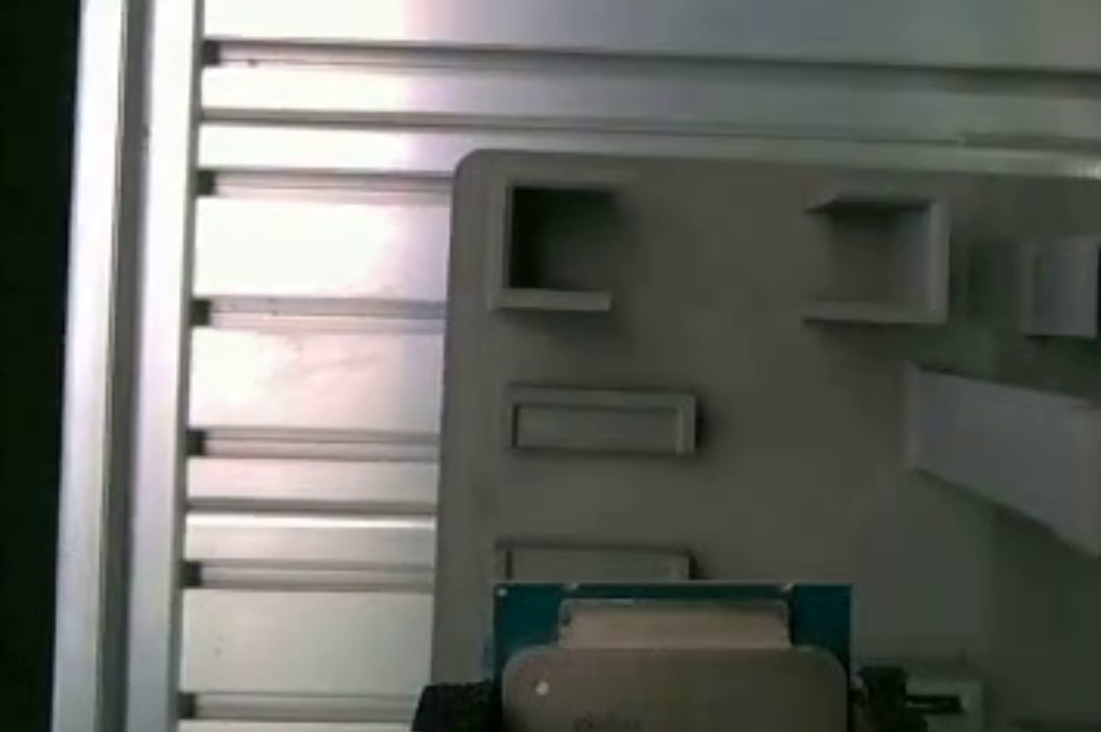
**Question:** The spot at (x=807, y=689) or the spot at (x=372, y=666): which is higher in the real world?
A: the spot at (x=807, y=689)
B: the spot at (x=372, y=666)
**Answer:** A

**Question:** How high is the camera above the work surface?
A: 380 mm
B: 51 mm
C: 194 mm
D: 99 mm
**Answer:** A

